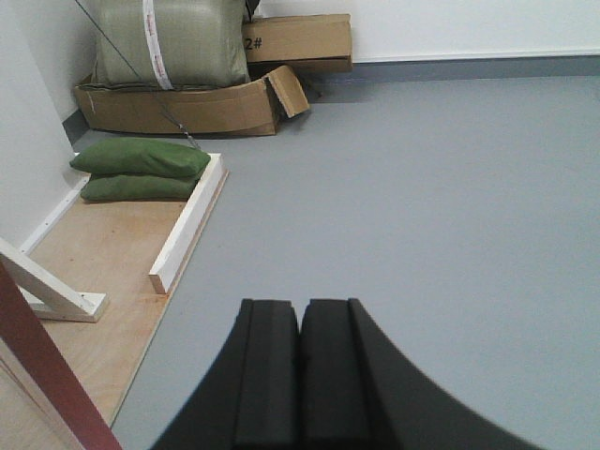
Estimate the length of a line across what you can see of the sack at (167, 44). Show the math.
Actual size ~ 59.1 cm
Edges: (97, 44), (242, 44)
Size in pixels = 242 - 97 = 145 px
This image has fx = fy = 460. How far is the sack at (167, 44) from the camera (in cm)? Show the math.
Depth = focal length * actual size / size in pixels = 460 * 59.1 / 145 = 187.5 cm
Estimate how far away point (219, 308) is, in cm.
131.5
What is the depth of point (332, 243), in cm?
149.7
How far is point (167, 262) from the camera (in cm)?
136.5
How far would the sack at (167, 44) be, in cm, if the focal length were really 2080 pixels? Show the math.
Depth = focal length * actual size / size in pixels = 2080 * 59.1 / 145 = 847.8 cm
